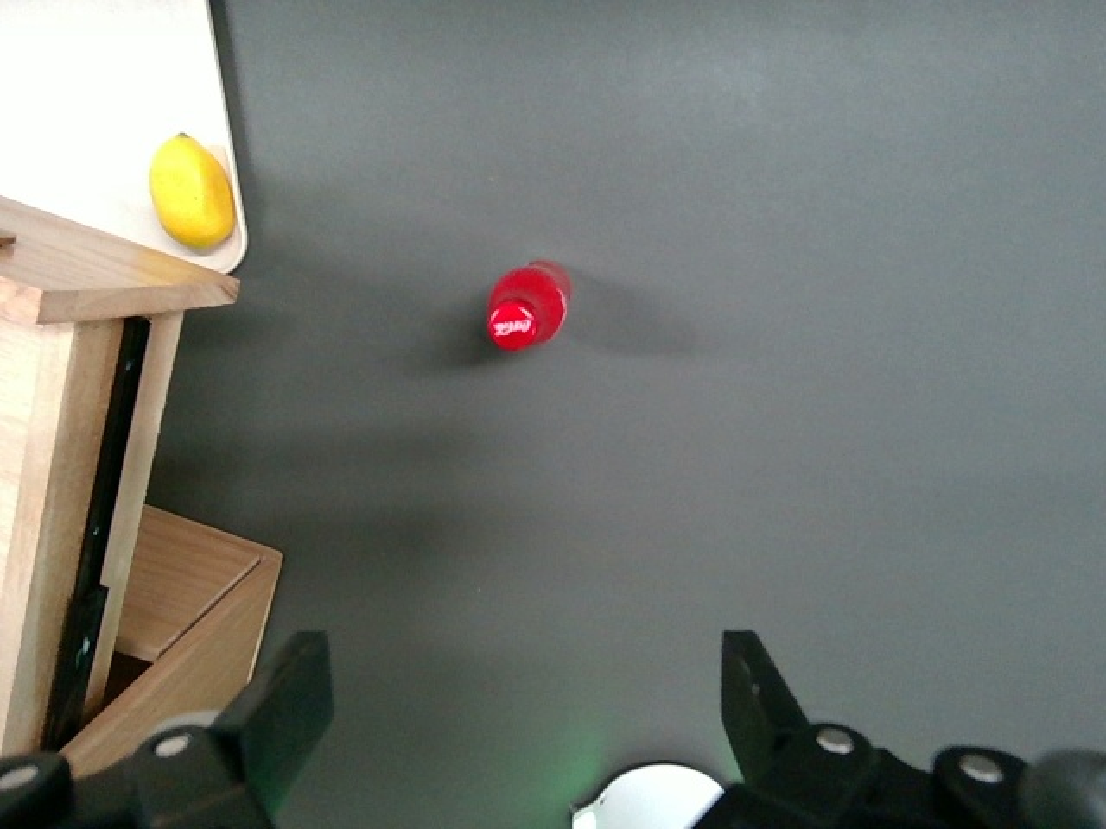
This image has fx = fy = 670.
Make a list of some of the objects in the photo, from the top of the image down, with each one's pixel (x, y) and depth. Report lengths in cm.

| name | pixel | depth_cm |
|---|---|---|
| white tray | [90, 88] | 51.8 |
| yellow lemon | [190, 190] | 49.7 |
| red bottle | [527, 306] | 37.5 |
| wooden cabinet | [90, 322] | 30.2 |

